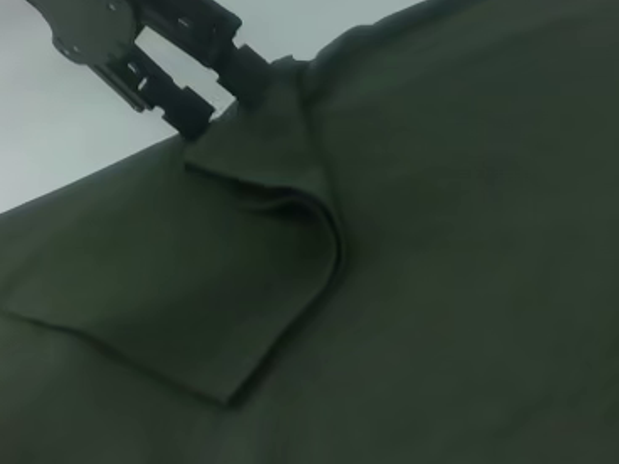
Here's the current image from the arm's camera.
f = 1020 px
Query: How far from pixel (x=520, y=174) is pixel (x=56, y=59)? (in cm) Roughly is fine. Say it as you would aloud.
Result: Thirty-one centimetres.
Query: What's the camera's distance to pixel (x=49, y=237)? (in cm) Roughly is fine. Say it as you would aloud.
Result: Forty-five centimetres.
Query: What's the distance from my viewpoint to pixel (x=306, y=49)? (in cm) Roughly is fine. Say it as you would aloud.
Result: Fifty-five centimetres.
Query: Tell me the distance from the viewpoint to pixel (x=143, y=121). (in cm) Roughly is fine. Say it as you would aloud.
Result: Fifty-three centimetres.
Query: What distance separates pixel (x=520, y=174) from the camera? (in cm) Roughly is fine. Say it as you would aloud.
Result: Forty-two centimetres.
